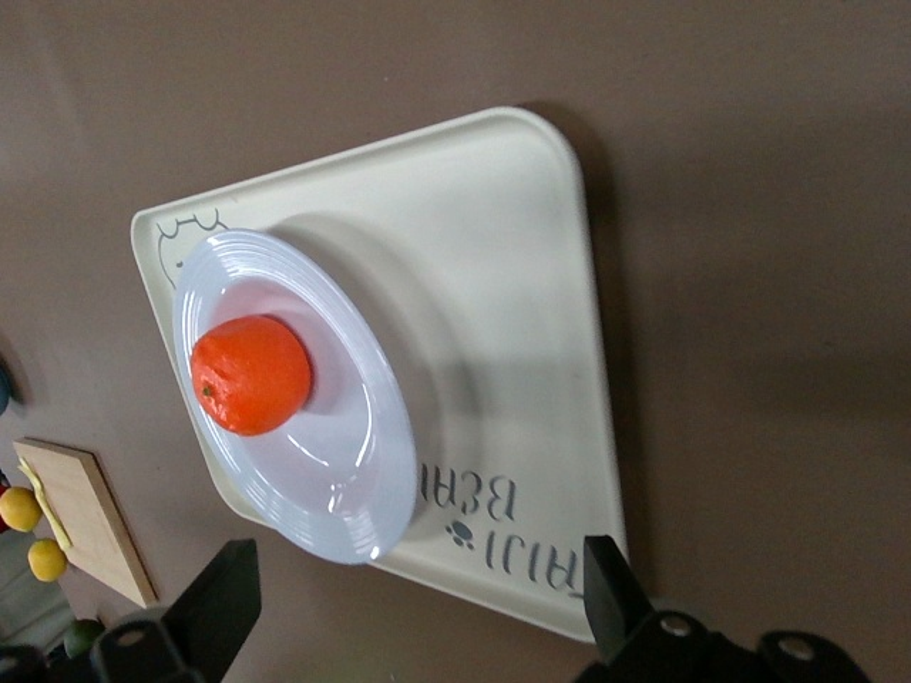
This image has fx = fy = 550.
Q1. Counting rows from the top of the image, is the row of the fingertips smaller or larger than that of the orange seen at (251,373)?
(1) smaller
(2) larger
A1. (2) larger

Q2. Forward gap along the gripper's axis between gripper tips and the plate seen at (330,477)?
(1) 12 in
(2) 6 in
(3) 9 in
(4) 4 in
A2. (3) 9 in

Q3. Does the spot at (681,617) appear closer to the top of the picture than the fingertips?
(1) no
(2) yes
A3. (1) no

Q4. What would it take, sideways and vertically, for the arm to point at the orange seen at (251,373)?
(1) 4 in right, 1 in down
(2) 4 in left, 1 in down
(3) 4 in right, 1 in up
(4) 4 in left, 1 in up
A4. (4) 4 in left, 1 in up

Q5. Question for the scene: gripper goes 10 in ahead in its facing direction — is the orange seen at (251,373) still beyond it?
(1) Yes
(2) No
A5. (2) No

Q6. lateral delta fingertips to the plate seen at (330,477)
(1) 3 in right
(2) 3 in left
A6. (2) 3 in left

